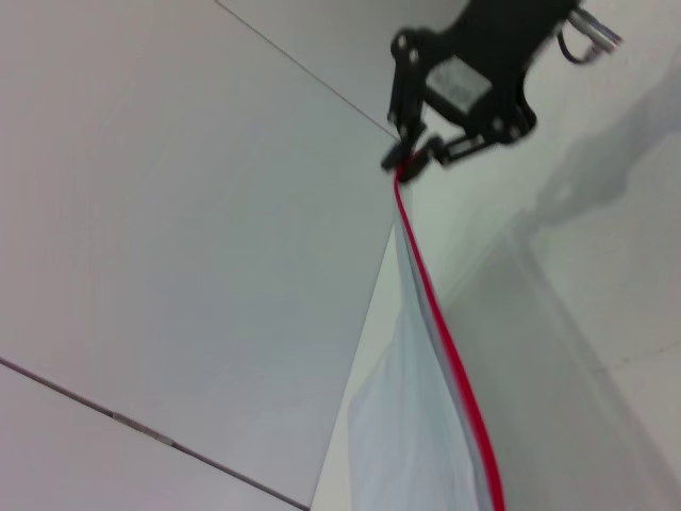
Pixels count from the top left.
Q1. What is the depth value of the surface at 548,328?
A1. 0.361m.

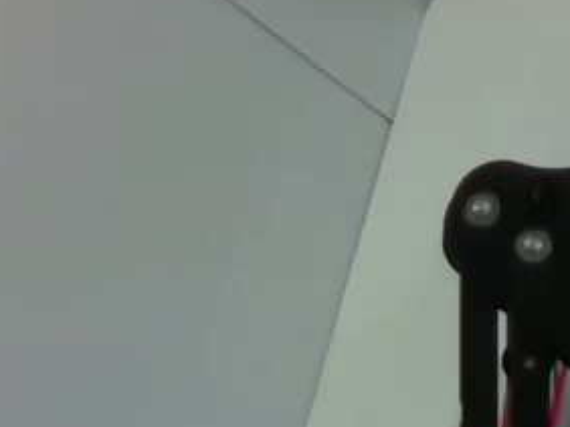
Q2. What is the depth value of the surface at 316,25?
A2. 0.700m.

